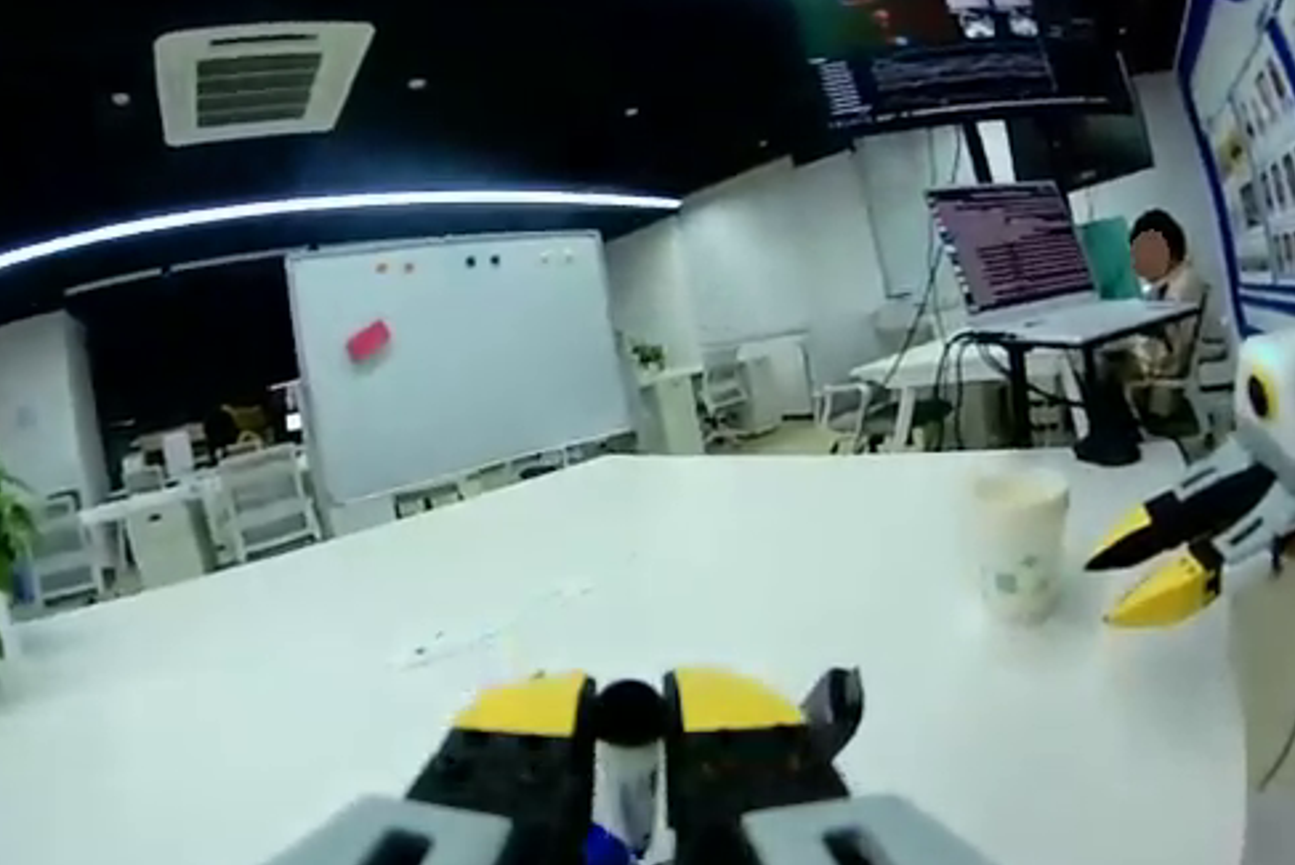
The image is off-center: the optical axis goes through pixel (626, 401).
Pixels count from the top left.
[request] how far is the laptop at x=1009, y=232 from the camera along each axis (x right, y down, z forward)? give three numbers in inches.
[reply] (25.4, -11.2, 30.1)
[request] Where in 3D space is the cup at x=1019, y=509, relative to the camera? Use the camera axes x right, y down, z forward and give the answer in inches.
[reply] (9.6, 2.7, 11.2)
